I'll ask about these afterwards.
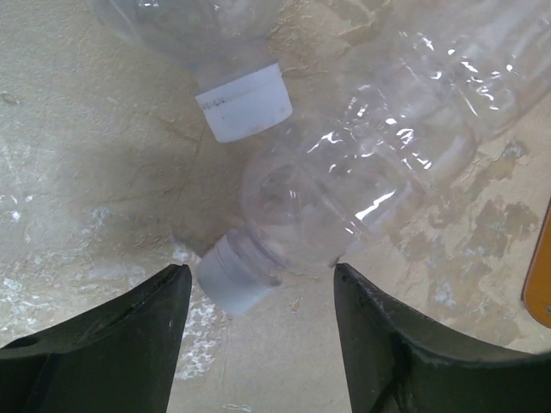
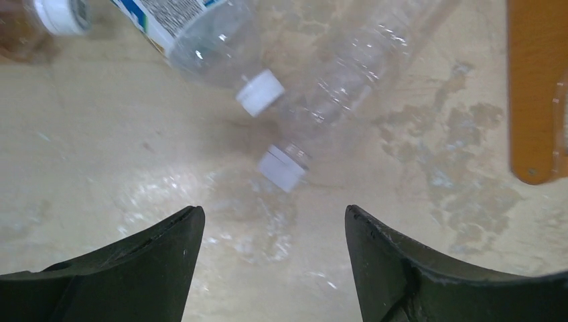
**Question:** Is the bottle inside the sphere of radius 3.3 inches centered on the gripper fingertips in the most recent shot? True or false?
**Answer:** False.

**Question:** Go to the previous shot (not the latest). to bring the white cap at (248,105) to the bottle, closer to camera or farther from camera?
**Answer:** Farther.

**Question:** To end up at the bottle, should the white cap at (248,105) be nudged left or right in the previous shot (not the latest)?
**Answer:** Right.

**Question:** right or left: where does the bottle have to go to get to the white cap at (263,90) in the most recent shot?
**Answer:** Left.

